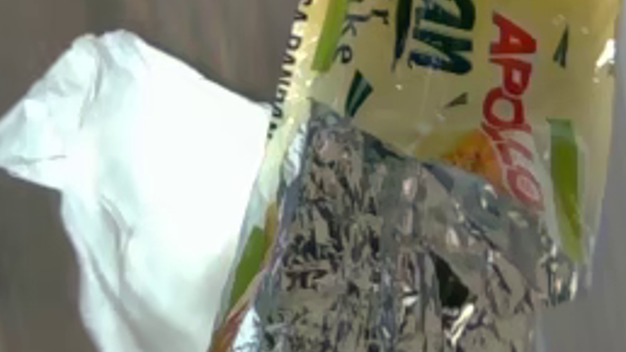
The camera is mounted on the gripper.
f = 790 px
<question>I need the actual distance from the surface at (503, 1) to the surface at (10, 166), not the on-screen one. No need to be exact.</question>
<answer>The estimated distance from the surface at (10, 166) to the surface at (503, 1) is 5 inches.</answer>
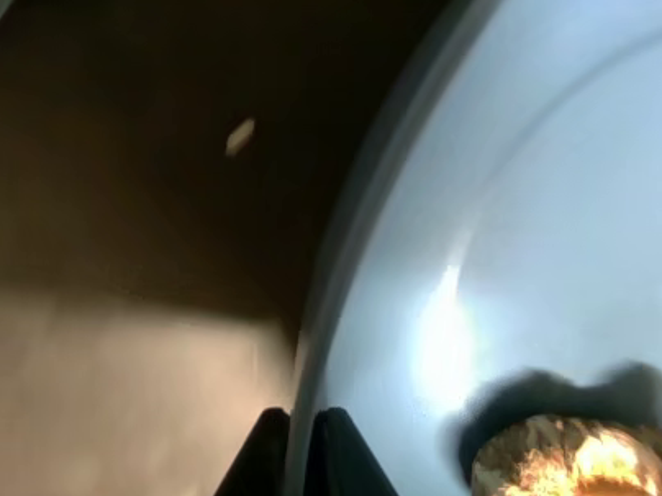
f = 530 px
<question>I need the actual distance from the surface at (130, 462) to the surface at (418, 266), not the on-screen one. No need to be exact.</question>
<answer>The estimated distance from the surface at (418, 266) to the surface at (130, 462) is 3 inches.</answer>
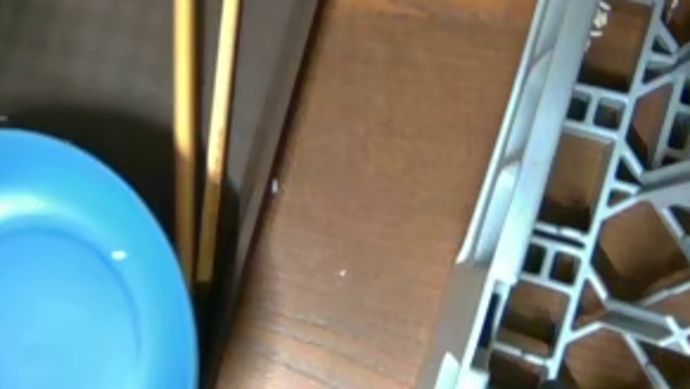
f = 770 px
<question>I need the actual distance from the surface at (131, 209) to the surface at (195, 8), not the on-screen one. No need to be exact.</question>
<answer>The estimated distance from the surface at (195, 8) to the surface at (131, 209) is 4 inches.</answer>
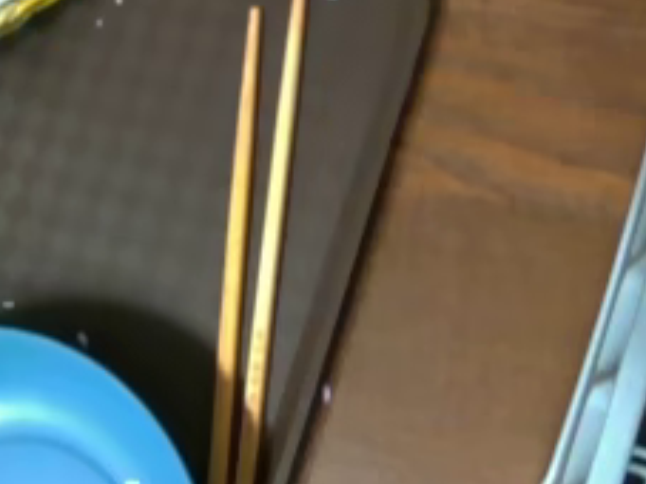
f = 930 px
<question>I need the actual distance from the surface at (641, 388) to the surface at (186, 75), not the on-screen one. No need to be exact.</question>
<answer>The estimated distance from the surface at (186, 75) to the surface at (641, 388) is 10 inches.</answer>
